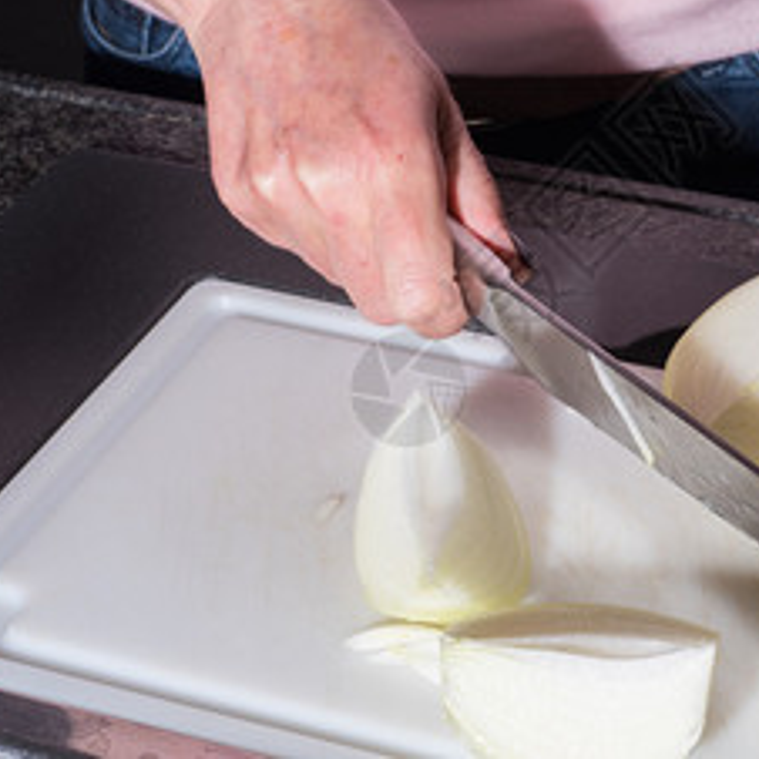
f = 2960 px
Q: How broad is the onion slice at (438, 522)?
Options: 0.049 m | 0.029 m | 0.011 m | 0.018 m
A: 0.049 m
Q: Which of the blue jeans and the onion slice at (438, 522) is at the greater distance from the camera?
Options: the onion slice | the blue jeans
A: the blue jeans
